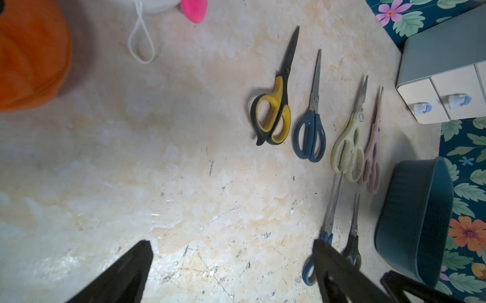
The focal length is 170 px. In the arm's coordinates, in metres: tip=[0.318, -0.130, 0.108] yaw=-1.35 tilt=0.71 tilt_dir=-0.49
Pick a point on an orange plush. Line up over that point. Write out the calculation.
Orange plush: at (34, 32)
Going straight down, the gripper lands at: (190, 207)
Offset right in the picture: about -0.101 m
Offset up in the picture: about 0.114 m
Picture right, in the arm's axes = (cos(yaw), sin(yaw)) = (cos(-1.35), sin(-1.35)) = (0.219, -0.976)
Picture up, in the arm's axes = (-sin(yaw), cos(yaw)) = (0.976, 0.219)
Move = offset right * picture right + offset up * picture up = -0.101 * (0.219, -0.976) + 0.114 * (0.976, 0.219) = (0.089, 0.124) m
New position = tip + move = (0.318, -0.130) + (0.089, 0.124) = (0.407, -0.006) m
Length of the move = sqrt(0.089^2 + 0.124^2) = 0.153 m
Lined up already (within 0.02 m)? 0.153 >= 0.02, so no
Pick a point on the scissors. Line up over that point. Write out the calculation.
Scissors: at (311, 119)
Going straight down, the gripper lands at: (190, 207)
Offset right in the picture: about 0.172 m
Offset up in the picture: about 0.104 m
Picture right, in the arm's axes = (cos(yaw), sin(yaw)) = (cos(-1.35), sin(-1.35)) = (0.219, -0.976)
Picture up, in the arm's axes = (-sin(yaw), cos(yaw)) = (0.976, 0.219)
Move = offset right * picture right + offset up * picture up = 0.172 * (0.219, -0.976) + 0.104 * (0.976, 0.219) = (0.139, -0.145) m
New position = tip + move = (0.318, -0.130) + (0.139, -0.145) = (0.457, -0.275) m
Length of the move = sqrt(0.139^2 + (-0.145)^2) = 0.201 m
Lined up already (within 0.02 m)? 0.201 >= 0.02, so no
